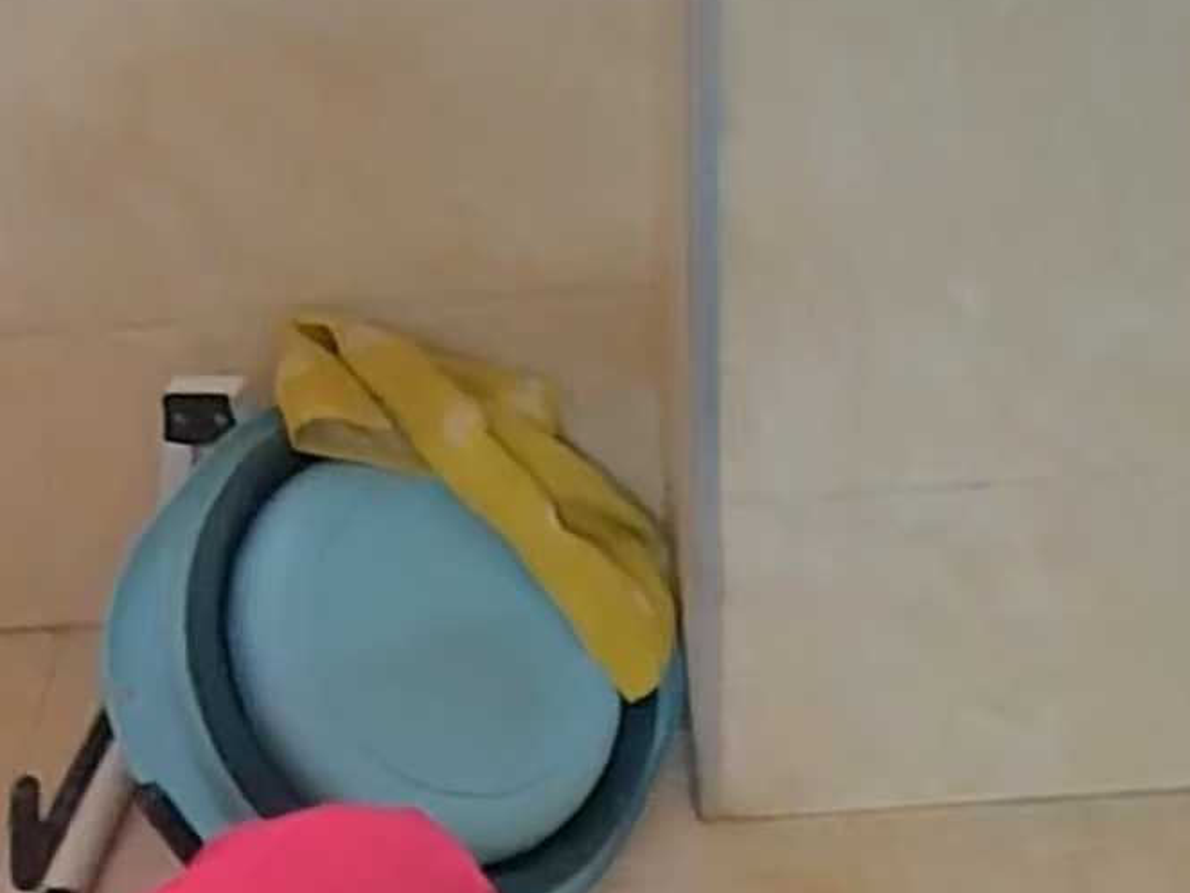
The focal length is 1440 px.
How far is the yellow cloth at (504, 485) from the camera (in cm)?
96.2
